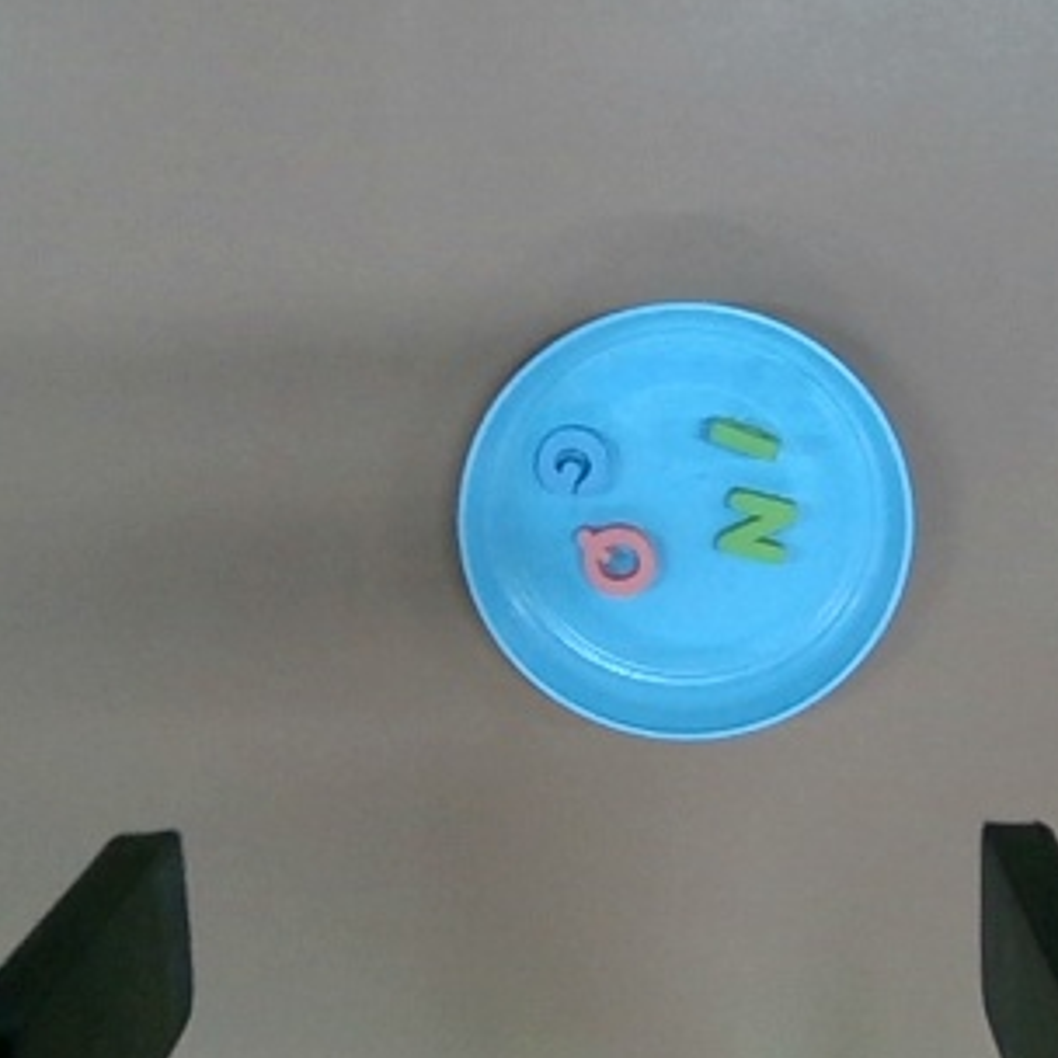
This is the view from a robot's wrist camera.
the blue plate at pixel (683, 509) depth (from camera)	60.6 cm.
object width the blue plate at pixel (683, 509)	19.7 cm.
